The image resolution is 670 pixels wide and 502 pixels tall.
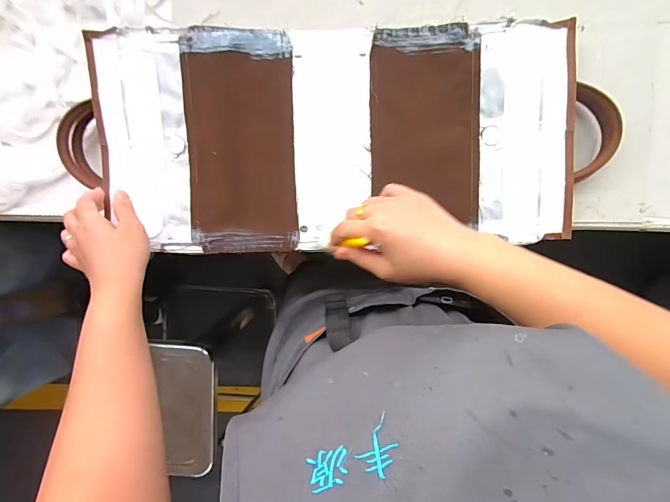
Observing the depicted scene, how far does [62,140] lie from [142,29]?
0.489 ft

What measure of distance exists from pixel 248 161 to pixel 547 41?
35.1 centimetres

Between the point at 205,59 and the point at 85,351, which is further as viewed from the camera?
the point at 205,59

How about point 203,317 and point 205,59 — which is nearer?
point 205,59

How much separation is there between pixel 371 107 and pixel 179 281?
102.5 centimetres

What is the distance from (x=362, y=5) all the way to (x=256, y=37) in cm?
12.8

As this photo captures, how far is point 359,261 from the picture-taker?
0.338 m

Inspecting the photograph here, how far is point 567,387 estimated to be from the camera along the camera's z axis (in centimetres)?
18.8

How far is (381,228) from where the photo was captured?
30.1 centimetres

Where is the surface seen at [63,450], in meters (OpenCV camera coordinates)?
(-0.192, 0.142, 0.268)

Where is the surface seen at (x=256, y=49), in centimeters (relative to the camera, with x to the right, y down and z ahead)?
(-8.9, -22.8, 43.5)

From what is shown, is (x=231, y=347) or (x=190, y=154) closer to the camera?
(x=190, y=154)

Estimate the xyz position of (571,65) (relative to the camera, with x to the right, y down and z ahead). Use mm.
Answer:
(250, -196, 398)

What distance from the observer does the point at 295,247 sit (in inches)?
18.01

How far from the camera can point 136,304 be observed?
1.152 ft

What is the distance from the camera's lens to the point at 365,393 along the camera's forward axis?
177mm

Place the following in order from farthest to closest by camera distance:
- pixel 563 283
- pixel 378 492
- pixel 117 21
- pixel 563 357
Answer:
pixel 117 21, pixel 563 283, pixel 563 357, pixel 378 492

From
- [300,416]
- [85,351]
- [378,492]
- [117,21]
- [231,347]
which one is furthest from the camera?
[231,347]

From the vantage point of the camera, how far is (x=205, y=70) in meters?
0.430

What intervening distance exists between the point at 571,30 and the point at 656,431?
401 mm

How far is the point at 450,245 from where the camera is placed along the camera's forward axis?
29.0cm

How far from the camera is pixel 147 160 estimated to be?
43.4 centimetres

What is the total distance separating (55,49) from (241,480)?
533 millimetres
